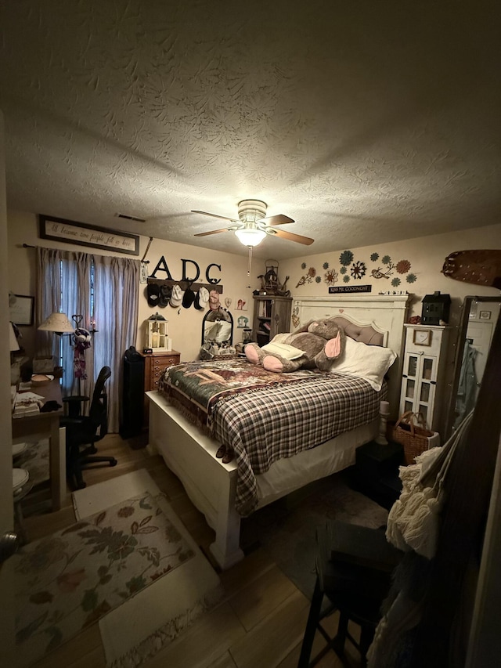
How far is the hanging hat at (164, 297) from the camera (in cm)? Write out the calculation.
Endpoints: (166, 284), (164, 308)
Real size ≈ 33.2 cm
Size in pixels = √((166 − 164)² + (308 − 284)²) = 24 px
Focal length ≈ 250 px
Depth = focal length × real size ÷ size in pixels = 250 × 33.2 ÷ 24 = 345.8 cm
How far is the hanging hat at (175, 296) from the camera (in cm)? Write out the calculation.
Endpoints: (178, 285), (174, 308)
Real size ≈ 33.6 cm
Size in pixels = √((178 − 174)² + (308 − 285)²) = 23 px
Depth = focal length × real size ÷ size in pixels = 250 × 33.6 ÷ 23 = 365.2 cm
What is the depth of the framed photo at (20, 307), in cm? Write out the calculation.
Endpoints: (20, 295), (20, 325)
Real size ≈ 32.8 cm
Size in pixels = 325 − 295 = 30 px
Depth = focal length × real size ÷ size in pixels = 250 × 32.8 ÷ 30 = 273.3 cm
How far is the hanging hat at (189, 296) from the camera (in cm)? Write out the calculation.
Endpoints: (191, 285), (185, 308)
Real size ≈ 36.7 cm
Size in pixels = √((191 − 185)² + (308 − 285)²) = 24 px
Depth = focal length × real size ÷ size in pixels = 250 × 36.7 ÷ 24 = 382.3 cm
